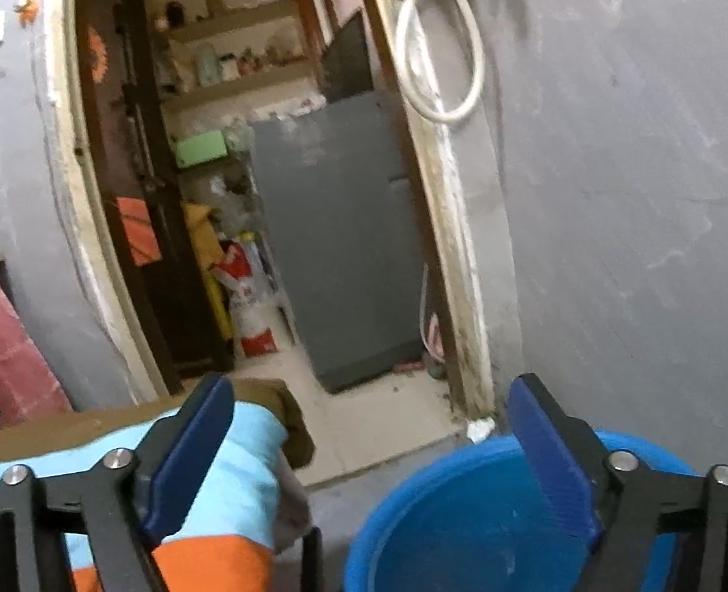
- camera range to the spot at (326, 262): 114.4 centimeters
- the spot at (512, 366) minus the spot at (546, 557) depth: 58.1 centimeters
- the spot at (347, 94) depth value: 125.7 centimeters
